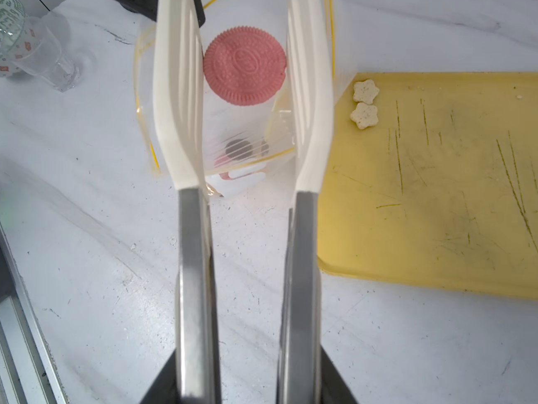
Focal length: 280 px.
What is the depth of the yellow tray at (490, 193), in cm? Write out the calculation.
Actual size ≈ 23.3 cm
Edges: (483, 292), (506, 73)
Size in pixels = √((506 − 483)² + (292 − 73)²) = 220 px
Depth = focal length × actual size / size in pixels = 280 × 23.3 / 220 = 29.7 cm
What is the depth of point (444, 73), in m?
0.33
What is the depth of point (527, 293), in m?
0.26
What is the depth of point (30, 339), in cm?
31.4
